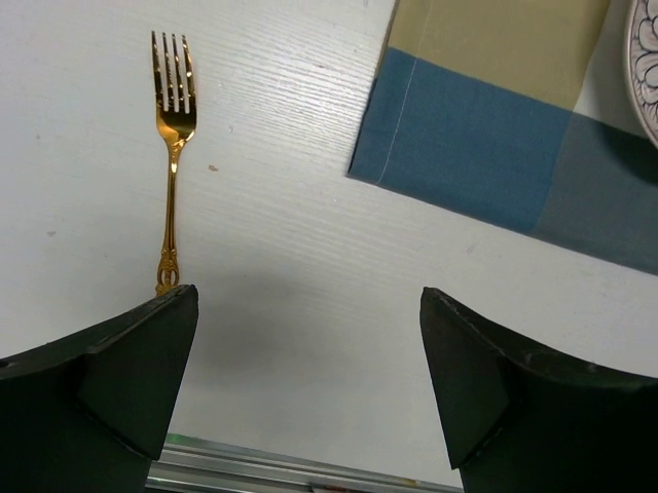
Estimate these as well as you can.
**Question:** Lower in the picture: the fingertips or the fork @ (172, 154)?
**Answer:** the fingertips

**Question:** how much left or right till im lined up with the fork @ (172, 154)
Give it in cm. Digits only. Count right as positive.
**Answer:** -9.7

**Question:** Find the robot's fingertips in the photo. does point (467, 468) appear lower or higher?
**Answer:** lower

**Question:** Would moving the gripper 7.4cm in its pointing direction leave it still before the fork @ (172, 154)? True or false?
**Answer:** true

